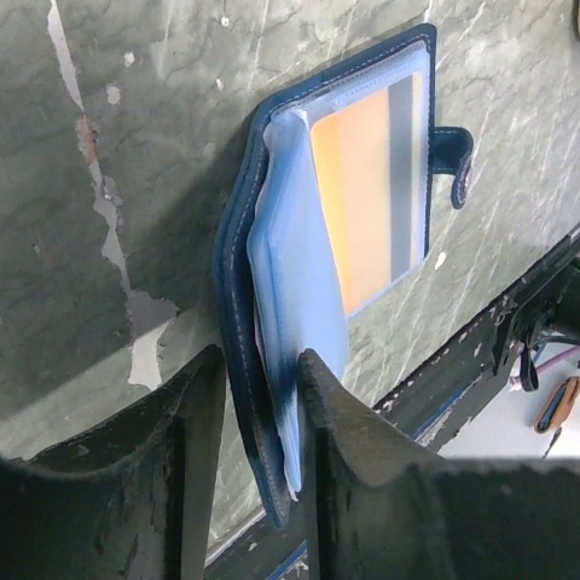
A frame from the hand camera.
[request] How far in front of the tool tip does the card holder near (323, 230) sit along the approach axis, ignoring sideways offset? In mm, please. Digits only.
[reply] 40
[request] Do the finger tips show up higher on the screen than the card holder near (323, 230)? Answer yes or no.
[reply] No
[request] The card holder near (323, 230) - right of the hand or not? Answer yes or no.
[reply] Yes
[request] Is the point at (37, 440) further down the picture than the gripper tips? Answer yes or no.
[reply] Yes
